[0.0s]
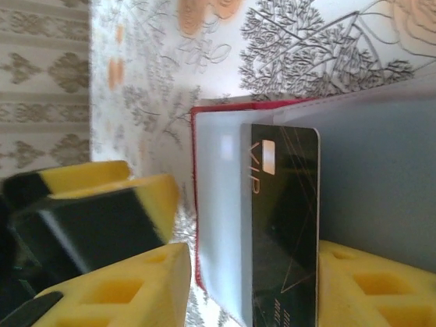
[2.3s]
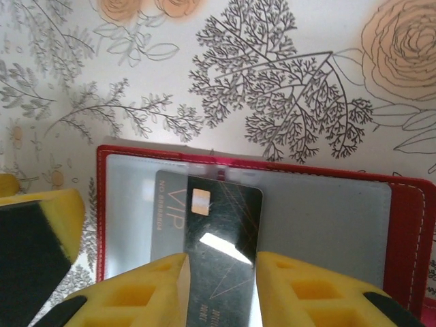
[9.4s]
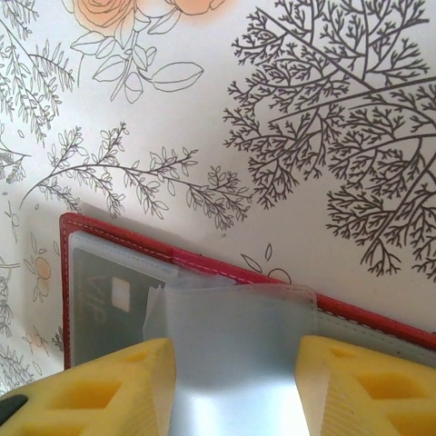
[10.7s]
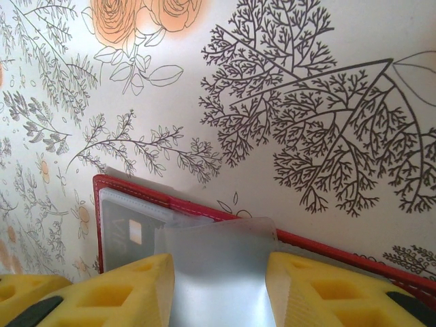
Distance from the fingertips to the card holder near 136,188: 64 millimeters.
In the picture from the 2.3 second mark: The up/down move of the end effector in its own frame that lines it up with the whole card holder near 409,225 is 14 millimeters up.
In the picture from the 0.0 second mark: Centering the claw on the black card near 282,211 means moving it 11 millimeters to the right and 11 millimeters up.
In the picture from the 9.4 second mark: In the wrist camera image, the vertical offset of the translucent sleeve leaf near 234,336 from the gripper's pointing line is 1 millimeter up.
